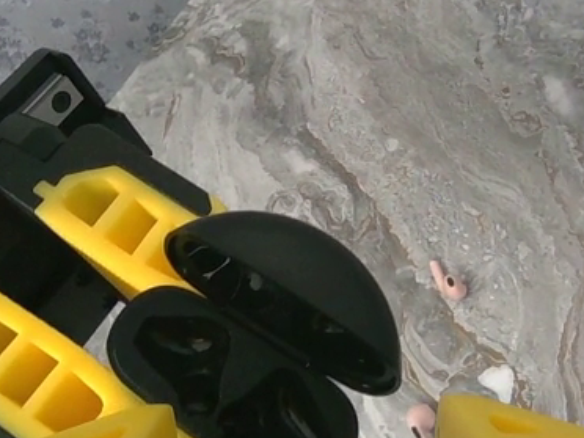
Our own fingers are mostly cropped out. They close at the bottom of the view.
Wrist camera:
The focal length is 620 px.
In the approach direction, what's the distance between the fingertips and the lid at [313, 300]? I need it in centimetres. 1.5
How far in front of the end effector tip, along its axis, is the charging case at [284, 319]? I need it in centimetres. 1.7
